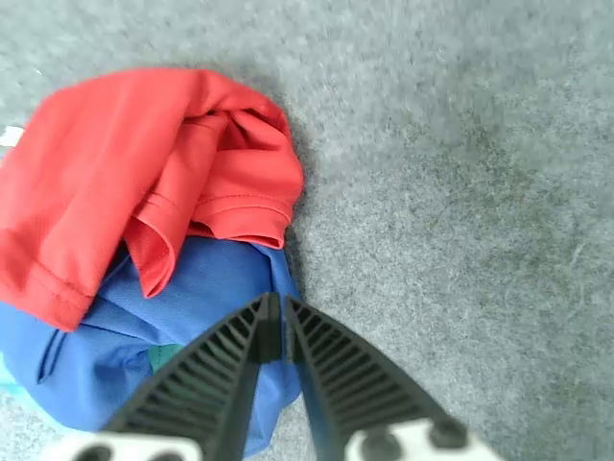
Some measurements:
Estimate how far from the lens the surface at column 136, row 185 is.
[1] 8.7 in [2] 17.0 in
1
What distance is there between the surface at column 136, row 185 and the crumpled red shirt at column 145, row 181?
0.2 in
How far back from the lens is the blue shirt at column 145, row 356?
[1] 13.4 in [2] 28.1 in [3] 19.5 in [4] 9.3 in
4
